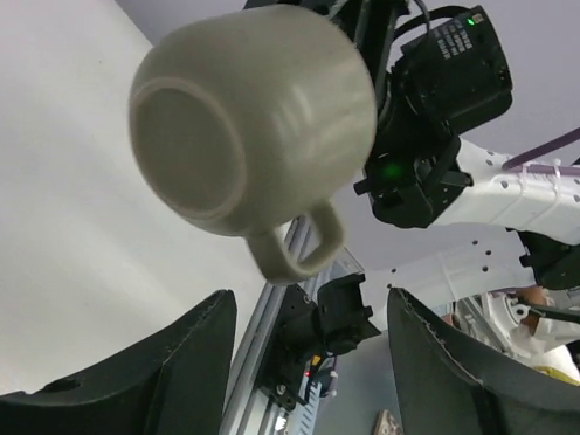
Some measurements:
By my estimate, pixel 574,154 is 0.72 m from the camera.
Between pixel 149,95 and pixel 538,52, the nearer to the camera turns out to be pixel 149,95.
Checking pixel 275,221 against pixel 471,64, the one with less depth is pixel 275,221.
Seen from the camera, pixel 201,159 lies at a depth of 0.12 m.
The depth of pixel 425,218 is 0.35 m.
Pixel 275,221 and pixel 574,154 sit about 0.76 m from each other.
